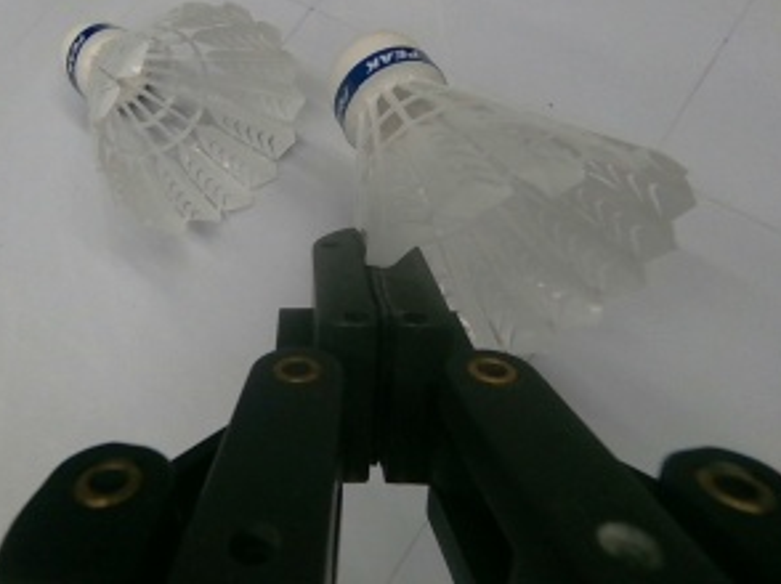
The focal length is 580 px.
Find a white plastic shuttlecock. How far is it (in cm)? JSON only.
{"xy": [184, 83], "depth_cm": 19.0}
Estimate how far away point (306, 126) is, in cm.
18.7
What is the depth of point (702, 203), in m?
0.161
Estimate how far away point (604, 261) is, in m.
0.128
